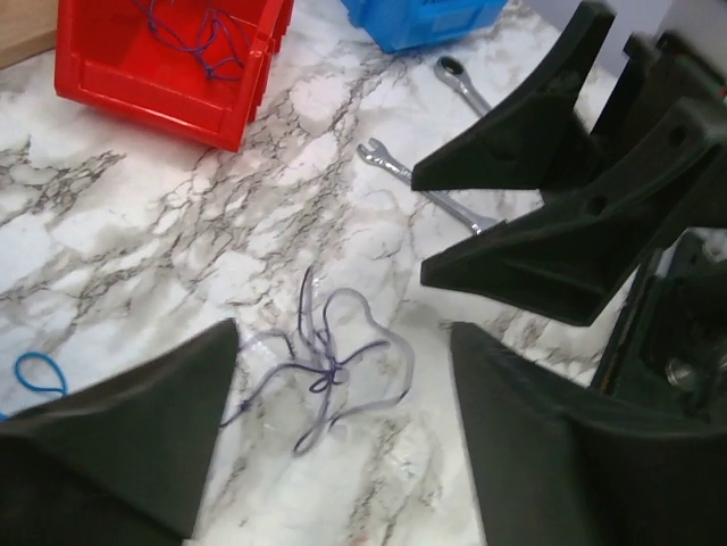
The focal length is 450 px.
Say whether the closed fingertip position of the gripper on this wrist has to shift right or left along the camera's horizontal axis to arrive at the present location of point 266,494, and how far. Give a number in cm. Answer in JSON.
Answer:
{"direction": "left", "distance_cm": 5.0}

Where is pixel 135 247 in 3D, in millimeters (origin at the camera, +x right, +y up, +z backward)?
(-149, 20, -285)

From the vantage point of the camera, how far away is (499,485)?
10.1 centimetres

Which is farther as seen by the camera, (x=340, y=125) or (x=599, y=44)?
(x=340, y=125)

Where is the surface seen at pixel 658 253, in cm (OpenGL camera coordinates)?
(30.4, 2.6, -45.8)

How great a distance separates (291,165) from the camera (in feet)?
1.159

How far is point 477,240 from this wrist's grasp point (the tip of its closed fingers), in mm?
79

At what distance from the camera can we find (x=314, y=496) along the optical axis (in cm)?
25.7

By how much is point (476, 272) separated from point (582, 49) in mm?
116

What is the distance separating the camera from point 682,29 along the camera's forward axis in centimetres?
17.9

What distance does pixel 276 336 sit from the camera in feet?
0.953

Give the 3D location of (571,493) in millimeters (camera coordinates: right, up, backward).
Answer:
(31, -33, -67)

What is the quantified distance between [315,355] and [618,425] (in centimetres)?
24.1

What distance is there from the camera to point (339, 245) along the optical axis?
0.336m

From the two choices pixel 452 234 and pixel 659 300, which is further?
pixel 659 300

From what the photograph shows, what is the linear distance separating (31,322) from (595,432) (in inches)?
11.37

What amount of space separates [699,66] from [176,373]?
8.18 inches

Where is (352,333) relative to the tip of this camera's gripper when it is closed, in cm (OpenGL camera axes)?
(-0.3, -2.0, -15.9)

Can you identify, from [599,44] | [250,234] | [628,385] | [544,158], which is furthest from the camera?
[628,385]

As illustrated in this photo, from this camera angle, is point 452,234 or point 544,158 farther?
point 452,234

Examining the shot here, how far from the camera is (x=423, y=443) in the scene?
0.292 meters

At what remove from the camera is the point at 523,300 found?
0.209 meters

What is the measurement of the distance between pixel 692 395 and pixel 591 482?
0.415 m

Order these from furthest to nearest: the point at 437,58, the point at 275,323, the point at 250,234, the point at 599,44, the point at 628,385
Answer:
the point at 437,58 → the point at 628,385 → the point at 250,234 → the point at 275,323 → the point at 599,44

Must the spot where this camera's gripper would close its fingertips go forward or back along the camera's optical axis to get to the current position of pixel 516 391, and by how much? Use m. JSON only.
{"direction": "back", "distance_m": 0.059}

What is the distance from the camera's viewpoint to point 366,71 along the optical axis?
0.431 meters

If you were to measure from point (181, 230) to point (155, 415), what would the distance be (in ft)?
0.775
